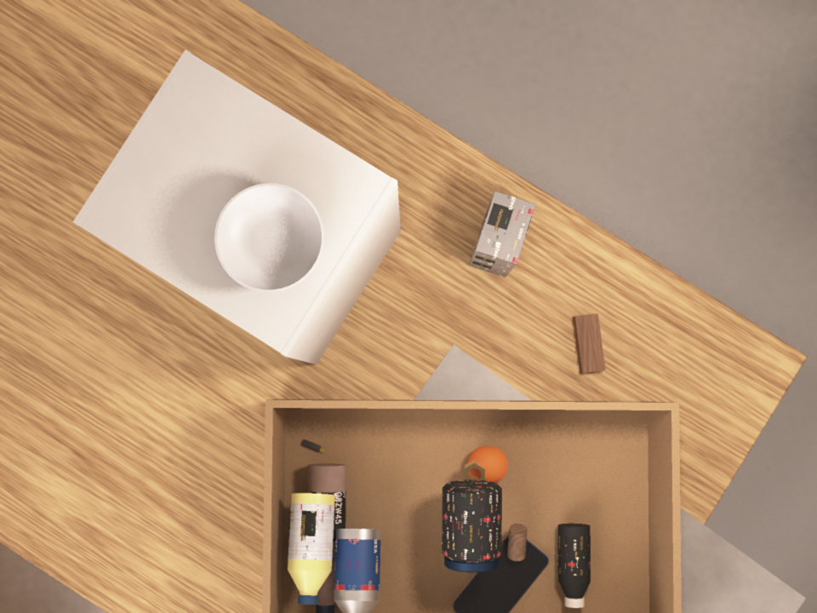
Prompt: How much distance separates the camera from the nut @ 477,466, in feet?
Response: 5.7 feet.

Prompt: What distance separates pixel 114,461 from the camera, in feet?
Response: 5.9 feet.

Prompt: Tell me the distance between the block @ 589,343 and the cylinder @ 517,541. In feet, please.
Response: 1.1 feet.

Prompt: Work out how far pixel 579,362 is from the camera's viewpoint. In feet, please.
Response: 5.9 feet.

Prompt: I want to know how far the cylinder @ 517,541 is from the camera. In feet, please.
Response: 5.7 feet.

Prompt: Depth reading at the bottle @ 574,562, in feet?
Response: 5.7 feet.

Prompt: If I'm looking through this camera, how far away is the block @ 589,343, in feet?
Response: 5.9 feet.

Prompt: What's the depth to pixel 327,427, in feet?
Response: 5.9 feet.

